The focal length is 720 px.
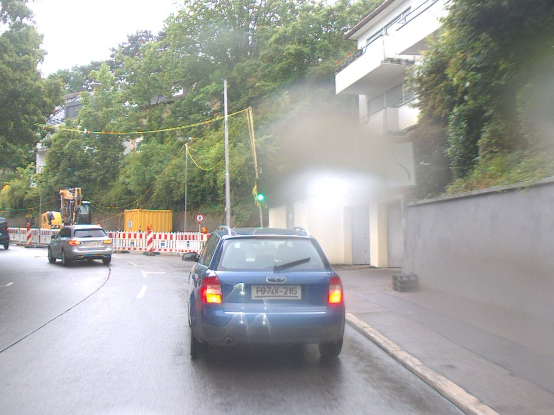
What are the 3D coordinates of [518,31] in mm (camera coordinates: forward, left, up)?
(11378, -3762, 2613)

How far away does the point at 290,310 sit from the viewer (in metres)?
7.12

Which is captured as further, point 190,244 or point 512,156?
point 190,244

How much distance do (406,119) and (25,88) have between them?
43.5 ft

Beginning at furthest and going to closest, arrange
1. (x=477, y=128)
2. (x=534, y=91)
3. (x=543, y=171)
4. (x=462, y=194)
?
1. (x=477, y=128)
2. (x=462, y=194)
3. (x=534, y=91)
4. (x=543, y=171)

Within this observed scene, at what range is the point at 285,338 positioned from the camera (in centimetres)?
702

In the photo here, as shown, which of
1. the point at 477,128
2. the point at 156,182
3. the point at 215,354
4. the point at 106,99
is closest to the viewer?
the point at 215,354

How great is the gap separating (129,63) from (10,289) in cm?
3925

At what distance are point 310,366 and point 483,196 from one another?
6.31m

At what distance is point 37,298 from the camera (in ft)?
50.4

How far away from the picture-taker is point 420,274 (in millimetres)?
15460

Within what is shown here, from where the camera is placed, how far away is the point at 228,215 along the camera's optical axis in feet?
119

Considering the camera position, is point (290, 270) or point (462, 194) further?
point (462, 194)

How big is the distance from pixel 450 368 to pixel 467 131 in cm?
848

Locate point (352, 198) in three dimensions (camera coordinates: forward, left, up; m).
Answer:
(25.70, -2.66, 0.31)

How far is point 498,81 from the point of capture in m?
13.4

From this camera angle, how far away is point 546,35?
11284mm

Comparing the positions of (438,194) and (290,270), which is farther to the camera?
(438,194)

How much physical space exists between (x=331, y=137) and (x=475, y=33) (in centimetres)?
2732

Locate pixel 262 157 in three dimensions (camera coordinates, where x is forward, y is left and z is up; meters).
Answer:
(36.77, 0.74, 2.45)

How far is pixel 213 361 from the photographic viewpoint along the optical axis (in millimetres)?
7663

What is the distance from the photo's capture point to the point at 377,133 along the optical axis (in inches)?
1142

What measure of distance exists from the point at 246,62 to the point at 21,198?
3057cm
